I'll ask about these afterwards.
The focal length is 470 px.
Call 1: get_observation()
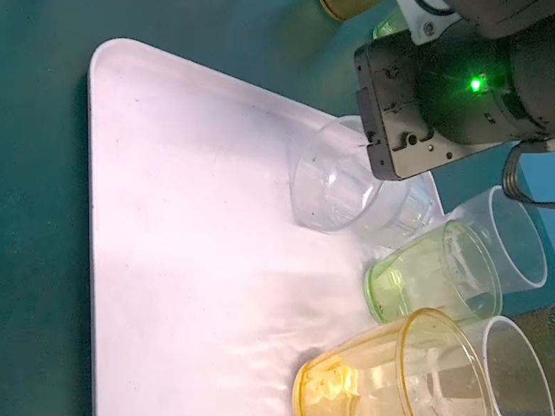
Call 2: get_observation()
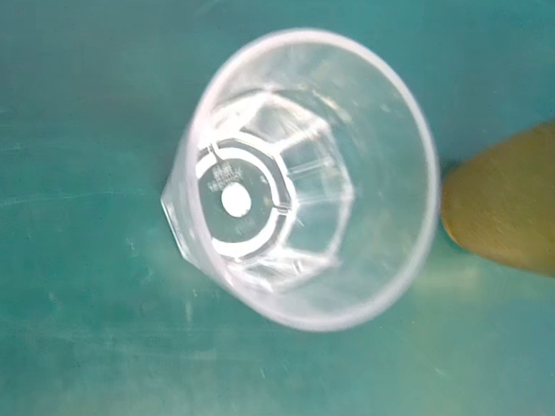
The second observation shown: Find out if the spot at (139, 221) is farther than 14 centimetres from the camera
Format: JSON {"value": true}
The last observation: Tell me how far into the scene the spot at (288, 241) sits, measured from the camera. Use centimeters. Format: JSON {"value_cm": 23.1}
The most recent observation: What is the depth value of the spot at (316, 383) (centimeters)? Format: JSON {"value_cm": 24.0}
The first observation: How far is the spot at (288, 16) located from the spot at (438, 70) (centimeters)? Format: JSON {"value_cm": 26.5}
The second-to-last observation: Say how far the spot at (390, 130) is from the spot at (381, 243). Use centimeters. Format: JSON {"value_cm": 20.1}
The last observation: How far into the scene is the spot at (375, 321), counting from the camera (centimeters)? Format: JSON {"value_cm": 25.5}
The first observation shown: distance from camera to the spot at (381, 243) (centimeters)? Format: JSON {"value_cm": 42.1}
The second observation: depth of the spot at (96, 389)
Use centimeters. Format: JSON {"value_cm": 19.7}
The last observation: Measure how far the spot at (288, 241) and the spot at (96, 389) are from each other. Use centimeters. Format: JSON {"value_cm": 10.5}
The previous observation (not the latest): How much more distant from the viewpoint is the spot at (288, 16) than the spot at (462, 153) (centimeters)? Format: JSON {"value_cm": 21.8}
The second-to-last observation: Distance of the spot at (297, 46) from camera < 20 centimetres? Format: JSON {"value": false}
